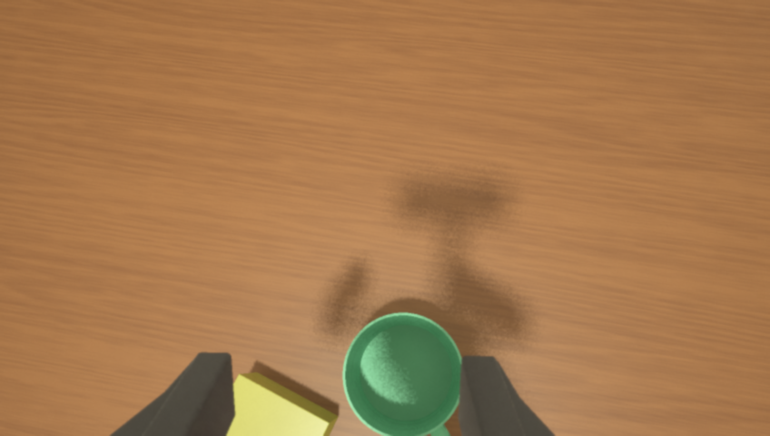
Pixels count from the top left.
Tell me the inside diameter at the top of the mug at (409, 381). 0.077 metres
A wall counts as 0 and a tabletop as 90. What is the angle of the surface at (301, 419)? 90 degrees
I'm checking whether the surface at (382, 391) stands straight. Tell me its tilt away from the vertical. 90 degrees
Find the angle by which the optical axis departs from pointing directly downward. 15 degrees
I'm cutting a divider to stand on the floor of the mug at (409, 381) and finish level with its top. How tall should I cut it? 0.069 metres
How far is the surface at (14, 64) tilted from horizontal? 0 degrees
